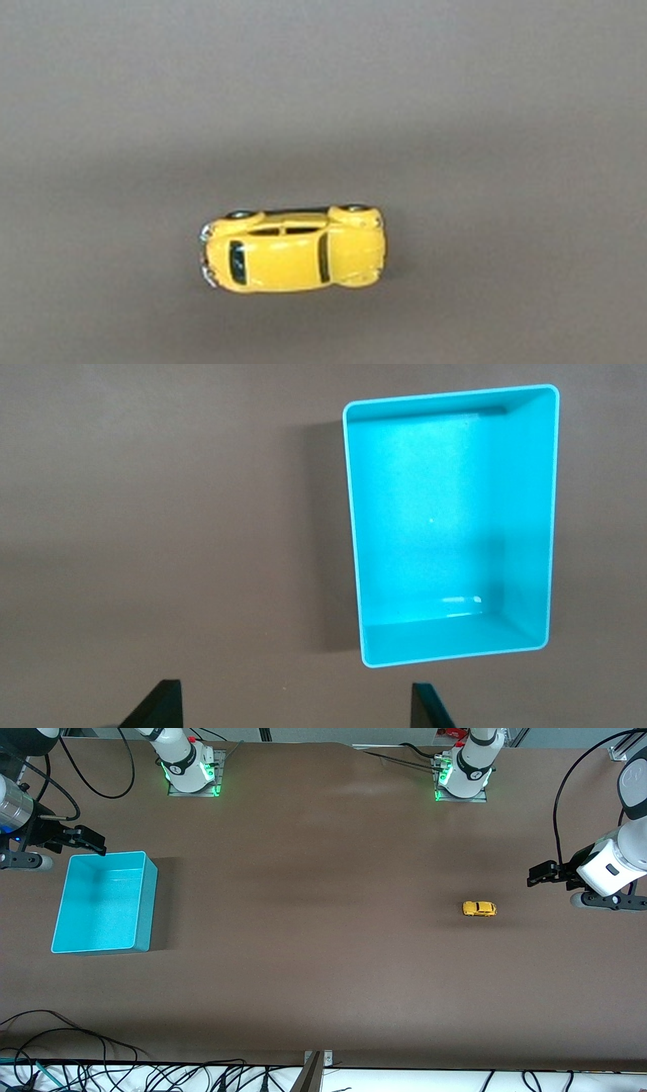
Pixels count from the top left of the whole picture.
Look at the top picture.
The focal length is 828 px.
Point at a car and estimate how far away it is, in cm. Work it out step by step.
Pixel: (294, 250)
Opposite edges: (202, 256), (386, 243)
Size in pixels = √((386 − 202)² + (256 − 243)²) = 184 px
Physical size ≈ 11.0 cm
Depth = focal length × physical size / size in pixels = 828 × 11.0 / 184 = 49.5 cm
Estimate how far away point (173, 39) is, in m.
0.48
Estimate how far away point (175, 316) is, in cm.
51.2
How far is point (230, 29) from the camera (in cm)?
47.8
